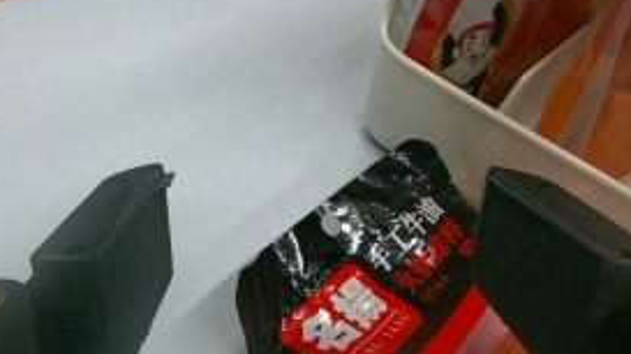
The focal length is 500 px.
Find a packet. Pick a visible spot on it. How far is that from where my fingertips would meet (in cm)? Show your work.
Where the fingertips would meet: at (312, 203), depth ~ 10.8 cm
Packet: at (361, 304), depth ~ 16.6 cm
Ahead = object depth - fingertip depth = 16.6 - 10.8 = 5.8 cm
Right of the fingertips ~ 1.9 cm
Down from the fingertips ~ 3.1 cm
Distance = sqrt(ahead**2 + right**2 + down**2) = sqrt(5.8**2 + 1.9**2 + 3.1**2) = 6.8 cm
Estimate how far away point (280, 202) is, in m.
0.204
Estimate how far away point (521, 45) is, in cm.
21.1
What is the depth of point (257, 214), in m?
0.197
